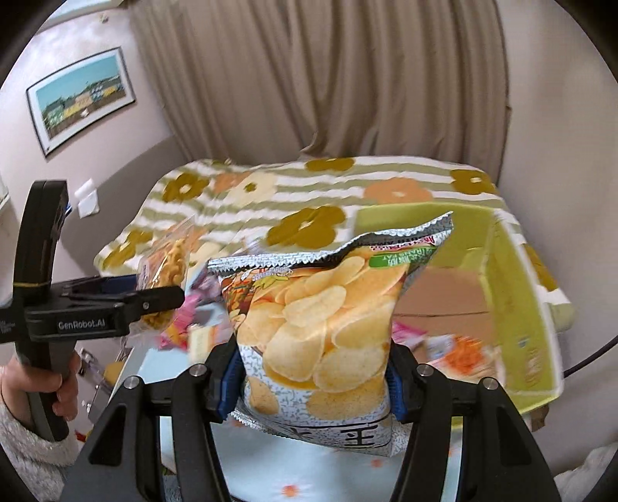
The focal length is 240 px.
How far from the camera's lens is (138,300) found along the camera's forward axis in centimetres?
12.4

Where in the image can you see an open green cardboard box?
(522, 290)

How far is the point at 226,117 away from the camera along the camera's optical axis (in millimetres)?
1327

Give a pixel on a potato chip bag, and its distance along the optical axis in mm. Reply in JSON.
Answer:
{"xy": [321, 321], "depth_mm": 71}

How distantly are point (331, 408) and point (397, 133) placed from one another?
1.404 meters

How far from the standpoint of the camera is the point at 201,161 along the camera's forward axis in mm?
1395

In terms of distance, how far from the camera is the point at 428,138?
3.580 feet

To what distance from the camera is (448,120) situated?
0.961 meters

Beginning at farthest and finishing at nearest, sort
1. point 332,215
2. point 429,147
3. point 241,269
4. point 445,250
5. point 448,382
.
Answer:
point 429,147 > point 332,215 > point 445,250 > point 241,269 > point 448,382

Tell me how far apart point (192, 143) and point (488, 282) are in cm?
188.0

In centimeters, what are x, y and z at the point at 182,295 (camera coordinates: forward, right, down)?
(16.2, -9.7, 2.6)

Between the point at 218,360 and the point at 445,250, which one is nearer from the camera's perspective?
the point at 218,360

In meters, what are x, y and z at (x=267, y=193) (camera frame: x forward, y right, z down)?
(1.098, -0.203, -0.333)

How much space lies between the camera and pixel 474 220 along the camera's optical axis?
31.5 cm

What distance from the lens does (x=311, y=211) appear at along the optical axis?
921 millimetres

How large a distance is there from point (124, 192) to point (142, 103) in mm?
696

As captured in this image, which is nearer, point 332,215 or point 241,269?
point 241,269

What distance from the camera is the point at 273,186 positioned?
112.4 cm

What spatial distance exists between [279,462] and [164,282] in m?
0.265
